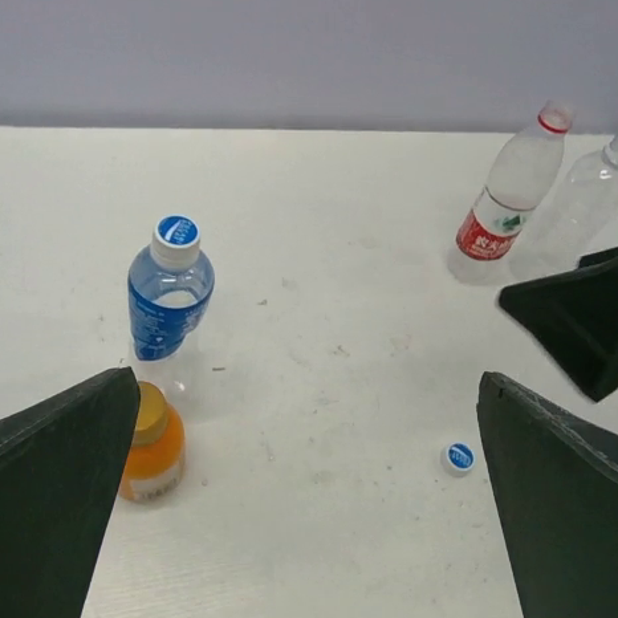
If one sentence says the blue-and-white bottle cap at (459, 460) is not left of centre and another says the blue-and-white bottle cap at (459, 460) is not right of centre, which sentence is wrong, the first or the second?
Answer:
the second
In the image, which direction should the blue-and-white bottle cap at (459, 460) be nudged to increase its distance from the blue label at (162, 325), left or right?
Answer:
right
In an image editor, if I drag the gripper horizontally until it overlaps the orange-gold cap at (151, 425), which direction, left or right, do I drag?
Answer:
left
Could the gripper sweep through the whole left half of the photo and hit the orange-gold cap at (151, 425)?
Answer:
yes
